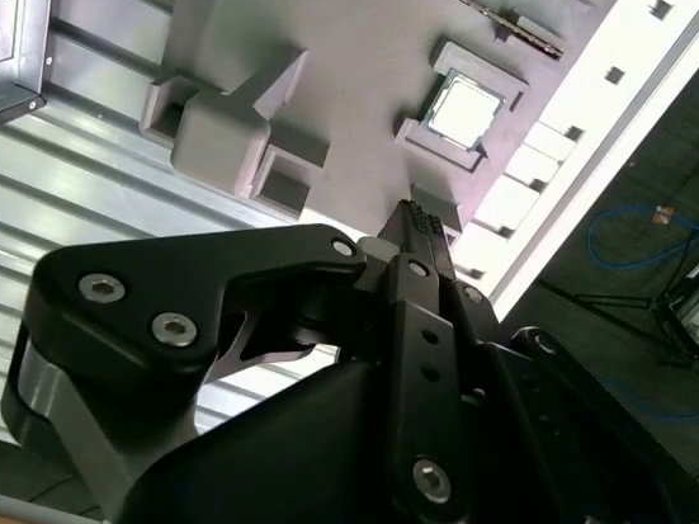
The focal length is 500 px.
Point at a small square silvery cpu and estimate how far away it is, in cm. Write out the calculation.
Pixel: (462, 112)
Endpoints: (447, 138), (478, 84)
Apparent size = √((478 - 447)² + (138 - 84)²) = 62 px
Actual size ≈ 3.5 cm
Depth = focal length × actual size / apparent size = 500 × 3.5 / 62 = 28.2 cm
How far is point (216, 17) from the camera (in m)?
0.28
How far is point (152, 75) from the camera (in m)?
0.31
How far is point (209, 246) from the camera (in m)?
0.10
